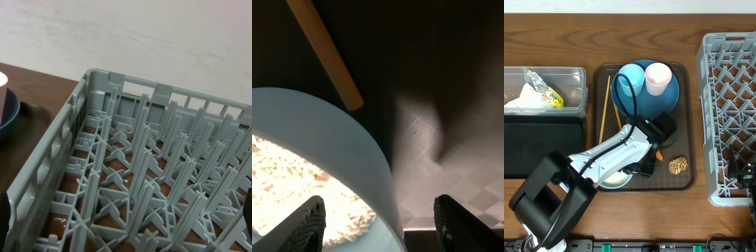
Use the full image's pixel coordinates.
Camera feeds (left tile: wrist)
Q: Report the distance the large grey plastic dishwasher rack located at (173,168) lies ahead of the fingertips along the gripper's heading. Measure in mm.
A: Close to 211 mm.
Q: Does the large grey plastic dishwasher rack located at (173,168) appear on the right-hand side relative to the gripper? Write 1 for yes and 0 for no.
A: 1
